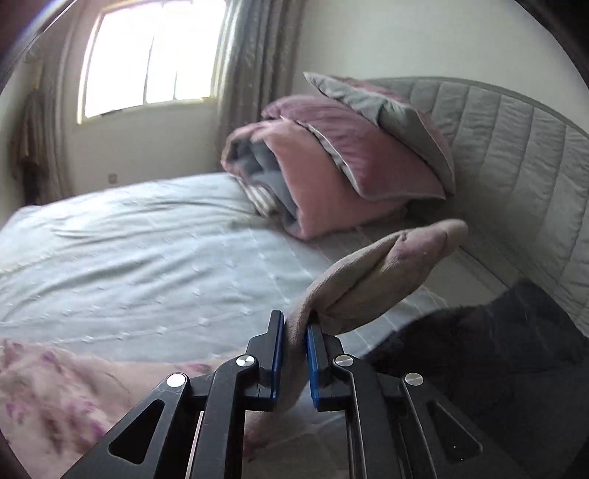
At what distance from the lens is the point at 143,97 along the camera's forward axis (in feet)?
4.255

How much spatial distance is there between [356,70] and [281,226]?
1.232 metres

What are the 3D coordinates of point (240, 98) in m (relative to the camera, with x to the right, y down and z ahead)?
(-0.463, -1.353, 1.529)

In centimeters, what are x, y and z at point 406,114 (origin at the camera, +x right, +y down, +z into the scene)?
(26.9, -34.7, 41.7)

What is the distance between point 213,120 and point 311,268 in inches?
73.25

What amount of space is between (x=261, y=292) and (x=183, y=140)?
187.6 cm

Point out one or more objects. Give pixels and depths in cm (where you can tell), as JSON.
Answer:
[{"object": "window", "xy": [147, 55]}, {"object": "light grey bedspread", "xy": [147, 258], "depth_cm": 44.7}, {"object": "pillow", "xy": [390, 114], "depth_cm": 45.3}, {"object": "padded headboard", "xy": [515, 155]}, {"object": "black jacket", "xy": [479, 354]}]

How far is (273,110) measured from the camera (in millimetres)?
735

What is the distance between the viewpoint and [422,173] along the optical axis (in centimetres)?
52.7

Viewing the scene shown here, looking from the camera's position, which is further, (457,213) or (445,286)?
(457,213)

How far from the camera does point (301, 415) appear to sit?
230 millimetres

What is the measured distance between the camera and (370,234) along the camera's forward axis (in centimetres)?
66.1

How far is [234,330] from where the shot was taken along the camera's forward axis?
1.095 ft

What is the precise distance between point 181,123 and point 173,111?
0.144m

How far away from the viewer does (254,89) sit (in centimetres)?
152.6

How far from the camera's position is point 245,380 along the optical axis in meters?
0.069

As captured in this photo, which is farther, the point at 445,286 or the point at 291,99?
the point at 291,99
